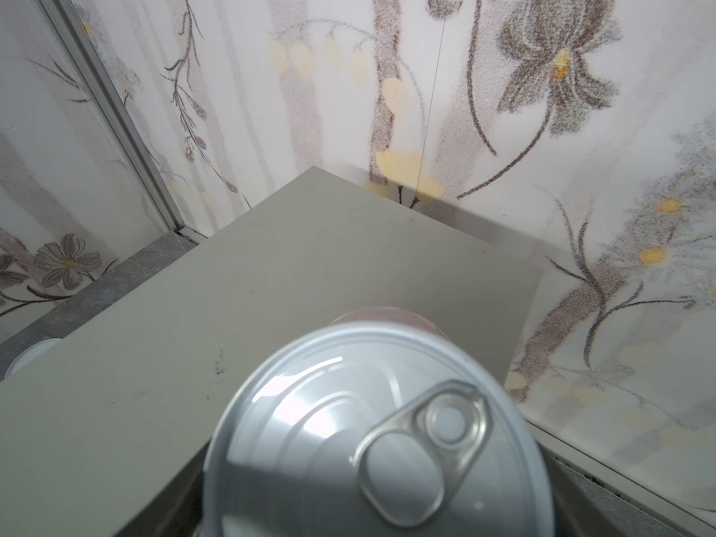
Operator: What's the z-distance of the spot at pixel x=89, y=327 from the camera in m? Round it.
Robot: Approximately 0.18 m.
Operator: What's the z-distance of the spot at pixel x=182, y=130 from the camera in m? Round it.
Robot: Approximately 0.54 m.
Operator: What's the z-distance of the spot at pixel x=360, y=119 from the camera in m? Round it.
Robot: Approximately 0.34 m.
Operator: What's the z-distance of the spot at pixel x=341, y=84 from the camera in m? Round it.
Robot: Approximately 0.33 m.
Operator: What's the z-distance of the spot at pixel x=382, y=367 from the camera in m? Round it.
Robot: Approximately 0.07 m.
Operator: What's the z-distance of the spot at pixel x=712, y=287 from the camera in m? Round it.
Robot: Approximately 0.25 m.
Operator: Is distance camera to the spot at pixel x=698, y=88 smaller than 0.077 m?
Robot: No.
